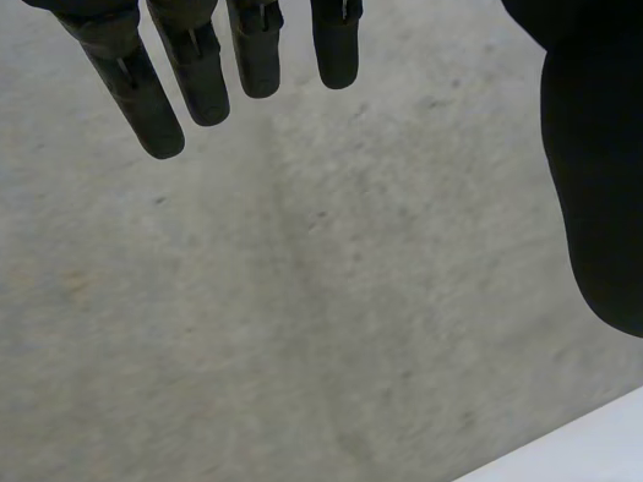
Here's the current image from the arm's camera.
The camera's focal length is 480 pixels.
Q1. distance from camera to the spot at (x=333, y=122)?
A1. 726 millimeters

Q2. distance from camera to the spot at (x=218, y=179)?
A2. 662 millimeters

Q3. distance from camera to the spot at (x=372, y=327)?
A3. 688 millimeters

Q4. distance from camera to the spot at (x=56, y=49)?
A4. 631 millimeters

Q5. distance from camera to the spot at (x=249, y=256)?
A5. 656 millimeters

